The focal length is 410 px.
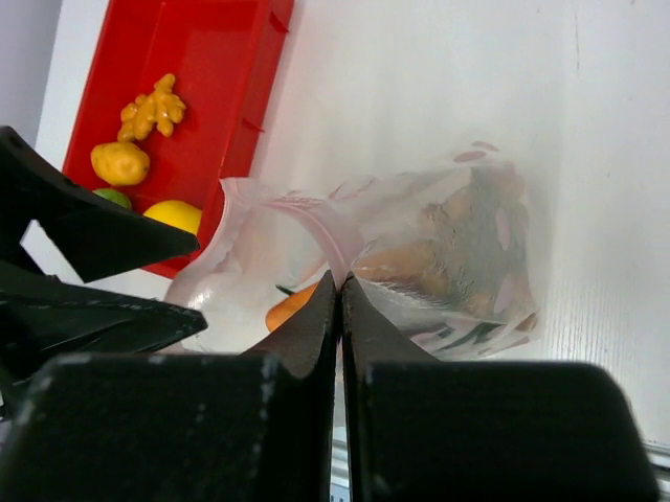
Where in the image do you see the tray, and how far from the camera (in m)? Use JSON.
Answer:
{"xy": [209, 63], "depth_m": 0.631}

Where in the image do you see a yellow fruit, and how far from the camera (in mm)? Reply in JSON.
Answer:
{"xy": [175, 215], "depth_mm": 544}

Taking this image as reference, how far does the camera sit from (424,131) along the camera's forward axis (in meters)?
0.498

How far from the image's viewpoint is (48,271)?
2.318ft

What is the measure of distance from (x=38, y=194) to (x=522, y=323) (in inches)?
16.72

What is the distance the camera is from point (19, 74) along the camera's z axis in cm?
75.7

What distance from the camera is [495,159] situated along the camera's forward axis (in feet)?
1.520

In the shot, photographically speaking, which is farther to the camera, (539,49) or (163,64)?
(163,64)

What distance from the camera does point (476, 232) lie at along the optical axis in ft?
1.448

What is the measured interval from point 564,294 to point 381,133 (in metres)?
0.283

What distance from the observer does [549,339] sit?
0.423 meters

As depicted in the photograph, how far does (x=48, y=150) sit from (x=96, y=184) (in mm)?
219

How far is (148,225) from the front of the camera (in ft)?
0.856

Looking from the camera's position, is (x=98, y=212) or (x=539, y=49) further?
(x=539, y=49)

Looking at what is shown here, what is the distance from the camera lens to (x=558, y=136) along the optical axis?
1.449ft

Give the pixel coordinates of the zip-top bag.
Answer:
(440, 261)

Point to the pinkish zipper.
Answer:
(319, 232)

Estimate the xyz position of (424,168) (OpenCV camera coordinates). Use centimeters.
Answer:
(10.2, -10.2, 49.2)

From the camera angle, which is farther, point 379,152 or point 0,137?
point 379,152

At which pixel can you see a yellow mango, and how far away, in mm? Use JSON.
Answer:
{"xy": [120, 163], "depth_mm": 597}

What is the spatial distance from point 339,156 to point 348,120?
0.160 feet

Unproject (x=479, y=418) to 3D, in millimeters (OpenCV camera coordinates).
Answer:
(11, 13, 32)
